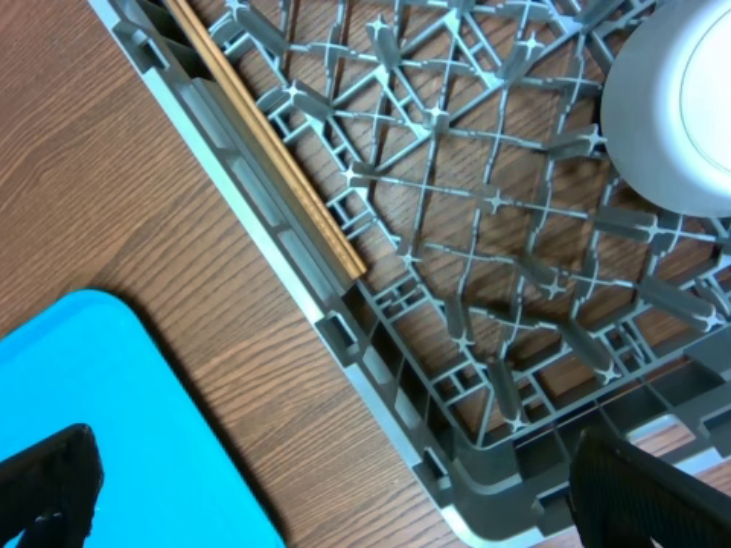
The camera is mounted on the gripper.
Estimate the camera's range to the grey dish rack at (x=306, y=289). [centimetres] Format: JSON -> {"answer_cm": 26.0}
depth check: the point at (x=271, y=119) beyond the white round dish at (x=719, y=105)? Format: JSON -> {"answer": true}
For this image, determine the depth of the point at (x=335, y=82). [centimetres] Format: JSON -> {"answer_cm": 33.7}
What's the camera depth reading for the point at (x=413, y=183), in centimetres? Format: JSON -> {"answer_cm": 33.9}
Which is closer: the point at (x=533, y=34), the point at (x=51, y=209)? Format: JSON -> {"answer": "point at (x=533, y=34)"}
